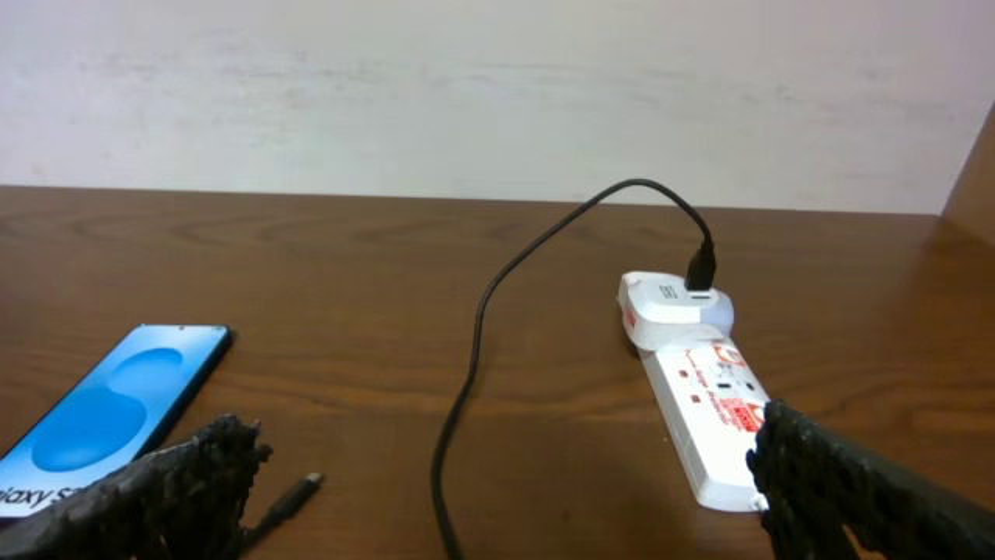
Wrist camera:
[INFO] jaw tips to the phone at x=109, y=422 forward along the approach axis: 16.3 cm.
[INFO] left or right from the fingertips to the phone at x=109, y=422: Left.
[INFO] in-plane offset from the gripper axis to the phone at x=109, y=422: Left: 23.1 cm, down: 13.2 cm.
